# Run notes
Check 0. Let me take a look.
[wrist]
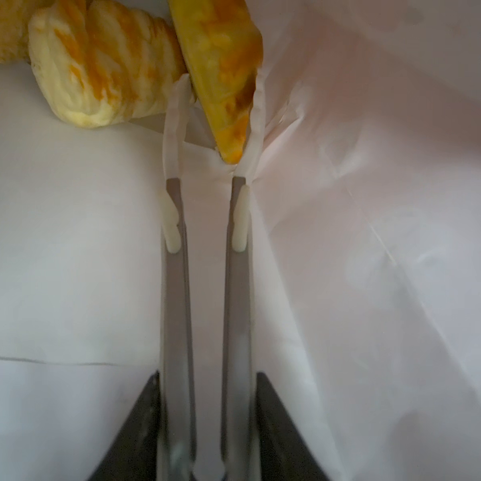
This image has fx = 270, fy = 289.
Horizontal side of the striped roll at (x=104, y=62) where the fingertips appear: right
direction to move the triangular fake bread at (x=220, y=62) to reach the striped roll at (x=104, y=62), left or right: left
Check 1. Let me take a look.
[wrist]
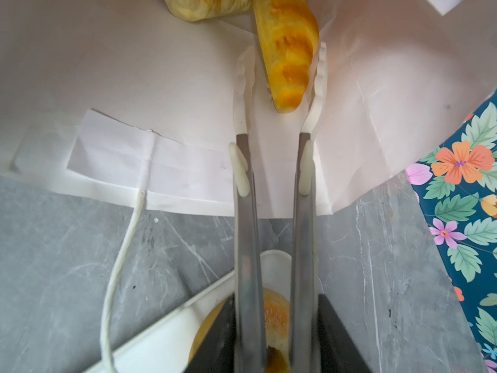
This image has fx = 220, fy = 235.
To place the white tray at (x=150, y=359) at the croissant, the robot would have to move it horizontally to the right in the image.
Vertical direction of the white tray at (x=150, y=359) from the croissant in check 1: down
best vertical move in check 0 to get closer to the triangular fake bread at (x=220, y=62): up
